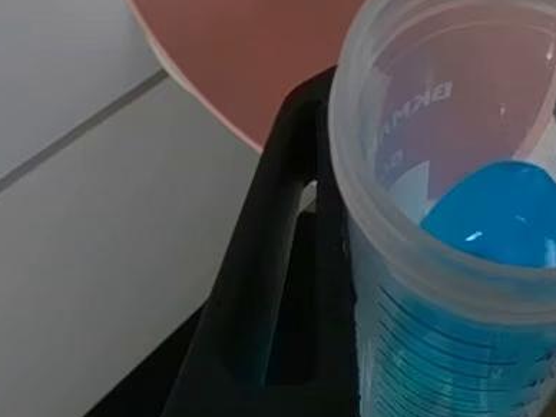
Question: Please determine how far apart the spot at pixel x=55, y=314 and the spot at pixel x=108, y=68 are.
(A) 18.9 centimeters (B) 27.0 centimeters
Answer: (A)

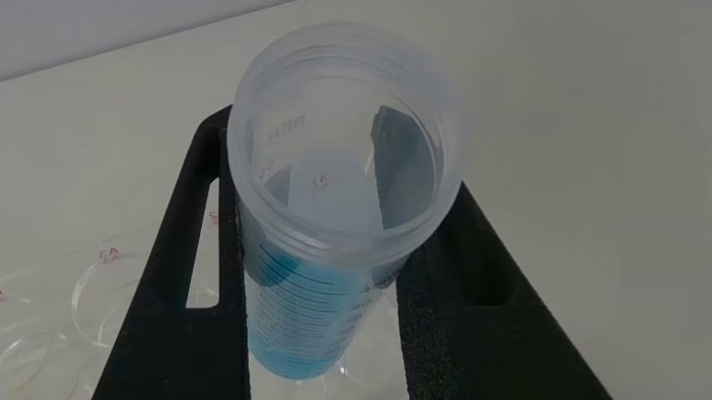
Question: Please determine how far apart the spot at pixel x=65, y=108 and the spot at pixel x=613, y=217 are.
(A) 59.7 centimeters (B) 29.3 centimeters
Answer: (B)

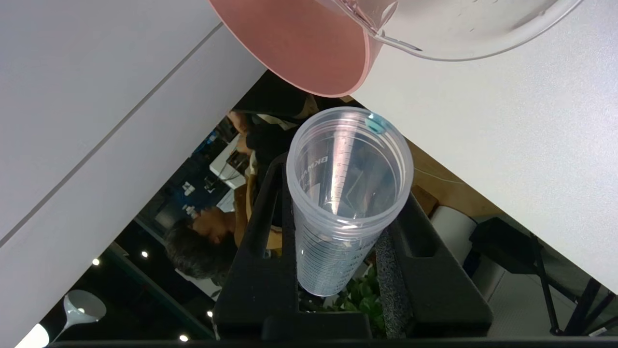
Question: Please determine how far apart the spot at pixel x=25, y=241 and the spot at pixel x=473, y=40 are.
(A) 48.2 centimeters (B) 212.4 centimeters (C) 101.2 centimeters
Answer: (A)

